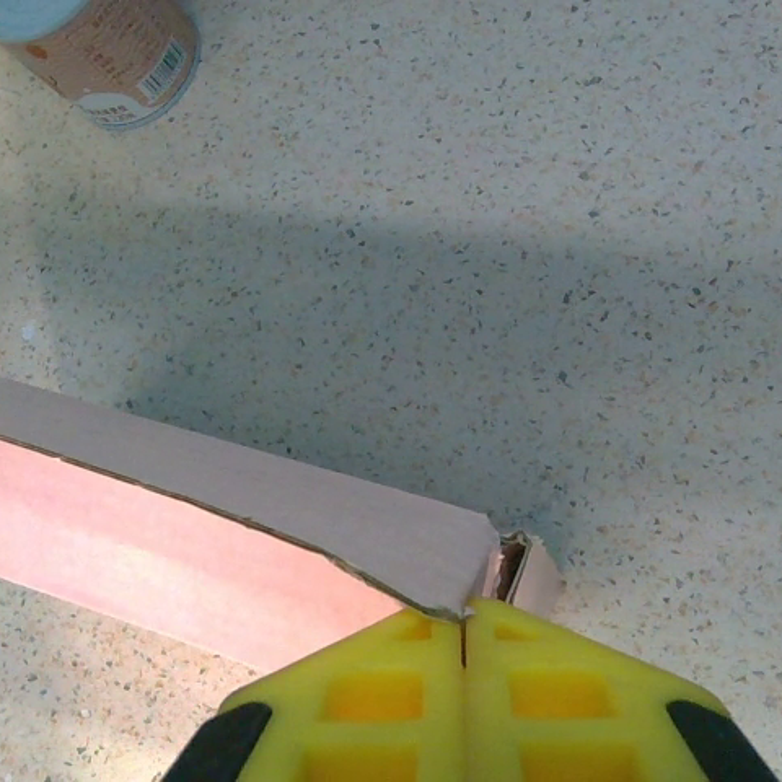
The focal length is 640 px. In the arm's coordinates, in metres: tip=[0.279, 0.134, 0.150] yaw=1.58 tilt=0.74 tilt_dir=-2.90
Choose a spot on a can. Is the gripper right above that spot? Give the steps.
Can: pixel (119, 57)
Going straight down, the gripper lands at: (546, 595)
Error right in the image: about -0.175 m
Error up in the image: about 0.231 m
Image right, in the arm's axes = (cos(yaw), sin(yaw)) = (cos(1.58), sin(1.58)) = (-0.009, 1.000)
Image up, in the arm's axes = (-sin(yaw), cos(yaw)) = (-1.000, -0.009)
Move = error right * image right + error up * image up = -0.175 * (-0.009, 1.000) + 0.231 * (-1.000, -0.009) = (-0.229, -0.177) m
New position = tip + move = (0.279, 0.134) + (-0.229, -0.177) = (0.050, -0.043) m
Length of the move = sqrt((-0.229)^2 + (-0.177)^2) = 0.289 m
Lined up (within 0.02 m)? 0.289 >= 0.02, so no
